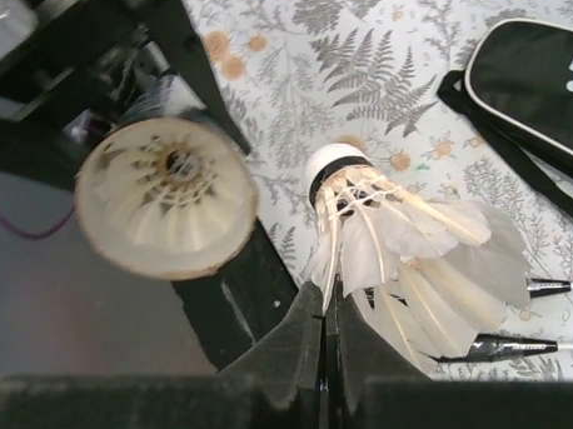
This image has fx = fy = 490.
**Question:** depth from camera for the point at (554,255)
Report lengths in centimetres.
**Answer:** about 41.5 centimetres

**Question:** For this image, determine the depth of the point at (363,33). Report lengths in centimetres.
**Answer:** about 52.3 centimetres

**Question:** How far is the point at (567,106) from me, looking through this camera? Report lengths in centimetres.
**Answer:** about 41.4 centimetres

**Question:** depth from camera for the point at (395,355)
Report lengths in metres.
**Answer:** about 0.086 metres

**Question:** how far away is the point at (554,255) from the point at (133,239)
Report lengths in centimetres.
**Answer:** about 36.8 centimetres

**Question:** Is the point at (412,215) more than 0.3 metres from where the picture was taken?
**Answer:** nope

